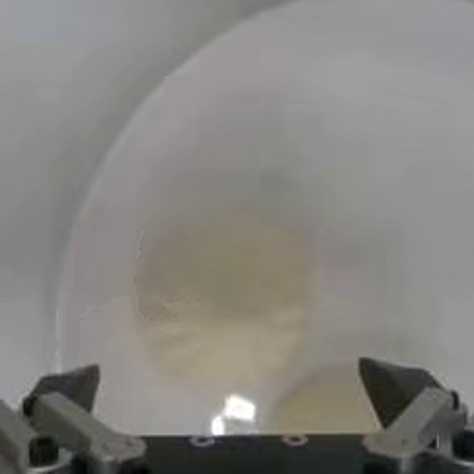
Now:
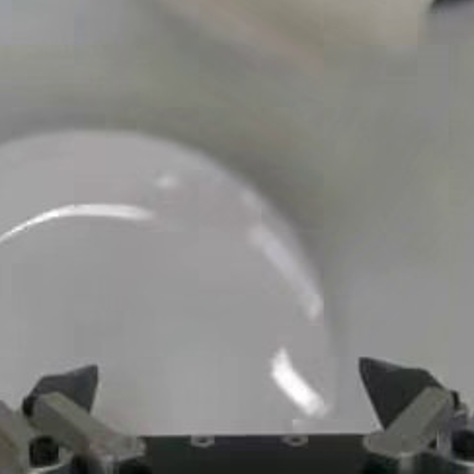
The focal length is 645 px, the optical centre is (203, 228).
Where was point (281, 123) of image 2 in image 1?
out of view
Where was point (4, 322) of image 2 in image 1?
[260, 252]
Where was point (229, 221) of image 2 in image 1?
out of view
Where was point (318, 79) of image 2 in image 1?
out of view
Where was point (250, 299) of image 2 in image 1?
out of view
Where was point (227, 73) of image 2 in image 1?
out of view
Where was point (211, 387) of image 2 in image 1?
out of view
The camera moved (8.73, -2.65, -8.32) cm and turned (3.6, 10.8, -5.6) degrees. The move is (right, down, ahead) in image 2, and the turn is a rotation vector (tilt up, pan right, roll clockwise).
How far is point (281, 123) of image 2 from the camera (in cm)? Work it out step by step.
In image 1: out of view, so can't triangulate
Depth ≈ 45.4 cm
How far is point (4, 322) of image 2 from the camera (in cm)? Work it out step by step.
In image 1: (260, 252)
Lens distortion: small
With the camera's turn undone = (260, 252) rotated by (-3.6, -10.8, 5.6) degrees = (134, 292)
Shift in x = 134 − 4 = 130 px
Pixels from centre = 134 − 203 = -69 px
Depth = (focal length × move right − pixels from centre × move ahead) ÷ shift = (645 × 8.73 − (-69) × (-8.32)) ÷ 130 = (5630.85 − 574.08) ÷ 130 = 5056.77 ÷ 130 = 38.9 cm
